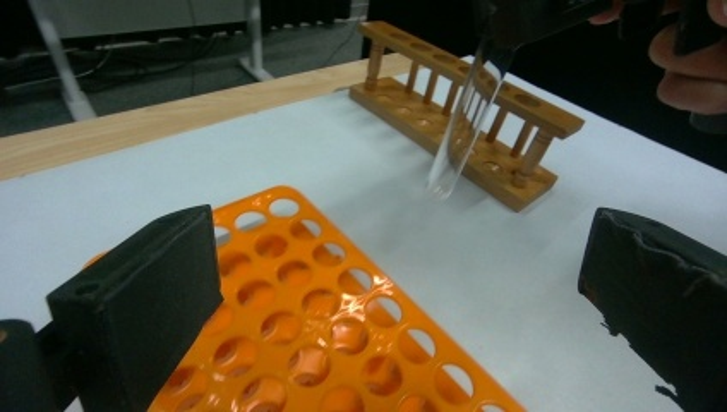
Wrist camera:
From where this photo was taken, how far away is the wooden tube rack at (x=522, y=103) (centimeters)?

It's about 30.4 cm away.

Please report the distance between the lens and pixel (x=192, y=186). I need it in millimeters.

299 mm.

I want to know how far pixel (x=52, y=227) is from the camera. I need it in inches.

Looks like 9.9 in.

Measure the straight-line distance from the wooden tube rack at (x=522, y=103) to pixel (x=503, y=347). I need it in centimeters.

About 19.1 cm, straight-line.

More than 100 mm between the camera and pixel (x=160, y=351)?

No.

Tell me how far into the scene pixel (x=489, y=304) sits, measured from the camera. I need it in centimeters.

The depth is 25.5 cm.

